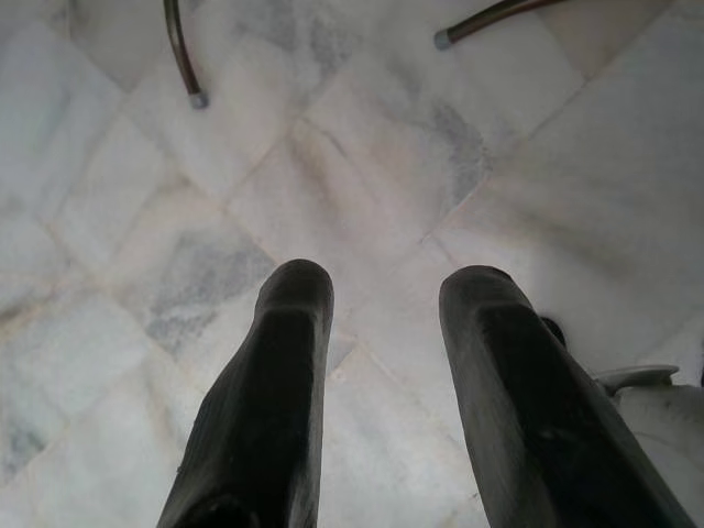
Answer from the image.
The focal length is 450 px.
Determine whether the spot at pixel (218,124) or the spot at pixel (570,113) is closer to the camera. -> the spot at pixel (570,113)
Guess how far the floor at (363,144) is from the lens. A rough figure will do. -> approximately 0.66 meters
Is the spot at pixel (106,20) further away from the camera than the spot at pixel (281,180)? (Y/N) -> Y
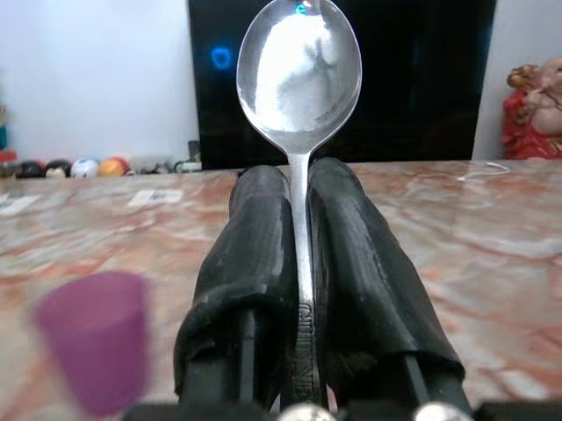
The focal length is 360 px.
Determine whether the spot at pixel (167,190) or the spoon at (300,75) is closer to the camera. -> the spoon at (300,75)
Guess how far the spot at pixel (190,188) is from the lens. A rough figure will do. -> approximately 0.78 meters
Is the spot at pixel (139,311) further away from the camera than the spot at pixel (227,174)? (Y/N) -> N
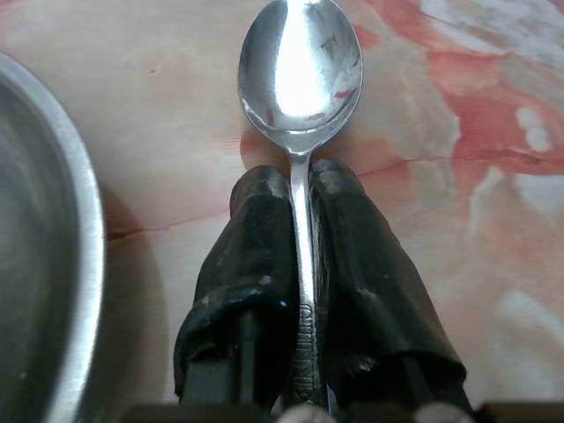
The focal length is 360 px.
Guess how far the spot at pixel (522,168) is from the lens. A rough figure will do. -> approximately 0.13 meters
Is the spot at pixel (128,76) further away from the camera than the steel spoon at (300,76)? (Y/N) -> Y
